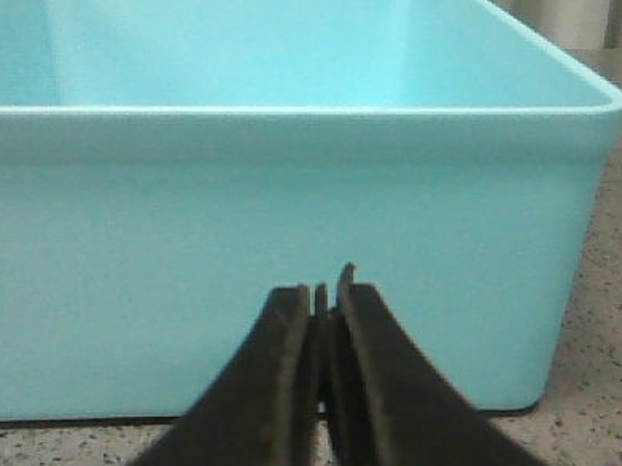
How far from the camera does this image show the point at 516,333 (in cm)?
23.0

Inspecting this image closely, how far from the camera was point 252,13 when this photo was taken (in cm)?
47.8

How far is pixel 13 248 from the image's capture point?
20.8cm

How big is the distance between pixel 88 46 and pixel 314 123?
33.6 centimetres

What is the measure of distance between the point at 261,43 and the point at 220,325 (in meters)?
0.300

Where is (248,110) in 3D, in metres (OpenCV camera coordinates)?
(-0.015, -0.030, 0.190)

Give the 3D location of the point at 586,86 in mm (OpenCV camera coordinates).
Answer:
(77, -41, 214)

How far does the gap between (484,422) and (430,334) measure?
0.505 ft

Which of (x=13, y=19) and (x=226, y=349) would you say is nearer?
(x=226, y=349)

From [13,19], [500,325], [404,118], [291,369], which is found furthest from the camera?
[13,19]

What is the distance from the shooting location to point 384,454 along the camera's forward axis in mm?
71

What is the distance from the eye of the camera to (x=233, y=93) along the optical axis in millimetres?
501

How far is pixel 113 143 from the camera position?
192 mm

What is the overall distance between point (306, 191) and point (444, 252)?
0.043 meters

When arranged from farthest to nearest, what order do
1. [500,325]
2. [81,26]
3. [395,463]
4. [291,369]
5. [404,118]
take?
[81,26] > [500,325] > [404,118] > [291,369] > [395,463]

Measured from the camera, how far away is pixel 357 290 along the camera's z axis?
0.115 m

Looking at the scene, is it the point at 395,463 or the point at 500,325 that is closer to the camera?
the point at 395,463

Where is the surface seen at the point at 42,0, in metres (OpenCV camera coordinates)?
(-0.162, -0.140, 0.463)

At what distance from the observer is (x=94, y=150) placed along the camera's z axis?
19.3cm

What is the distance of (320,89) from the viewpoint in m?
0.502

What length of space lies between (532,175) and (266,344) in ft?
0.410

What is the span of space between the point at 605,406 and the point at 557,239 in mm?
69

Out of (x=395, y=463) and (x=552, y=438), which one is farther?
(x=552, y=438)
